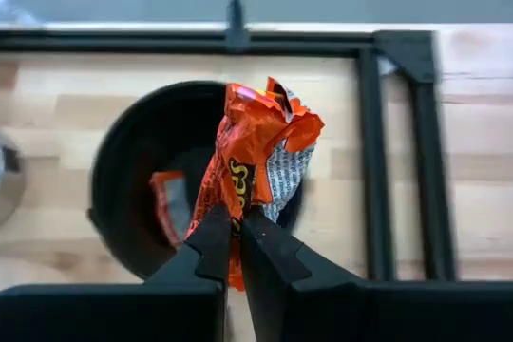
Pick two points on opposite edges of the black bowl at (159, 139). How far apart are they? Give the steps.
Real size ≈ 13.2 cm
Edges: (117, 258), (180, 83)
Size in pixels = √((180 − 117)² + (258 − 83)²) = 186 px
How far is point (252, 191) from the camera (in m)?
0.102
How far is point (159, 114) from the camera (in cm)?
24.4
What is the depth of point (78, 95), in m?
0.358
